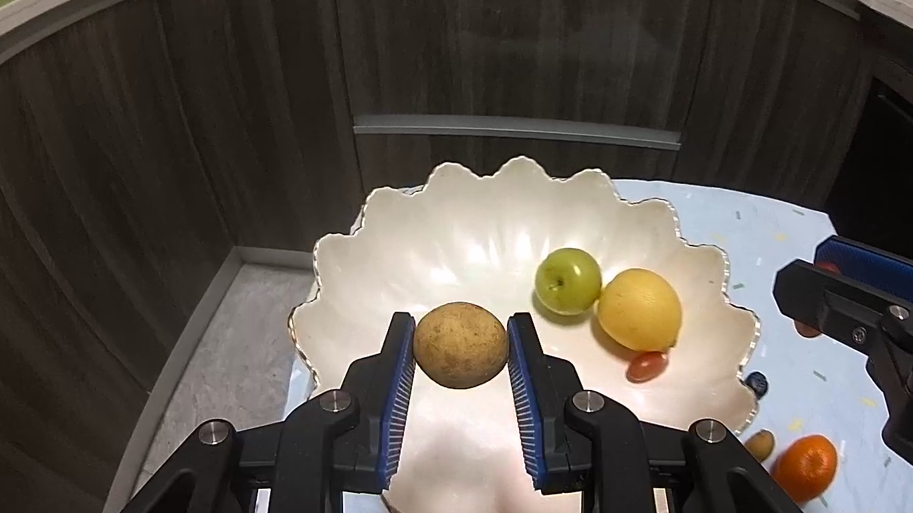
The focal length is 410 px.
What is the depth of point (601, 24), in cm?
54.8
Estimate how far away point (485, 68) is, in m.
0.616
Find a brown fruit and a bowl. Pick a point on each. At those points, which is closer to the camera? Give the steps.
Brown fruit: at (461, 346), depth: about 10.5 cm
Bowl: at (465, 226), depth: about 32.9 cm
Compare the depths: 10.5 < 32.9
Closer to the camera: brown fruit
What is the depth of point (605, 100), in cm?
62.9
